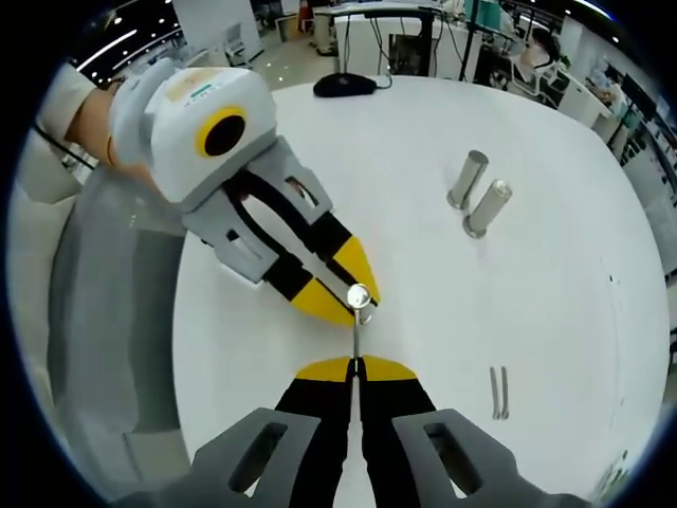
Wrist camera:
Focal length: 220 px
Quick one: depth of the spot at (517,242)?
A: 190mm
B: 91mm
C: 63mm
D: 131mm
A
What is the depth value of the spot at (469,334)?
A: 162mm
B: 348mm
A
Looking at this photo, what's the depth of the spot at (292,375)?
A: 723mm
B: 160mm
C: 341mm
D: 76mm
B
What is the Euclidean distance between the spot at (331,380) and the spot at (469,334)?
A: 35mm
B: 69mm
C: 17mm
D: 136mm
D
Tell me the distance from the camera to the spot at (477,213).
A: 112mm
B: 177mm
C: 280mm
B
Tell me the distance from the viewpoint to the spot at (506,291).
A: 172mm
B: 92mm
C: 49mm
A
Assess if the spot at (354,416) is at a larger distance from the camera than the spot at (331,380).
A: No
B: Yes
B
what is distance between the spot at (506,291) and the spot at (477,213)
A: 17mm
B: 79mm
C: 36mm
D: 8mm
B
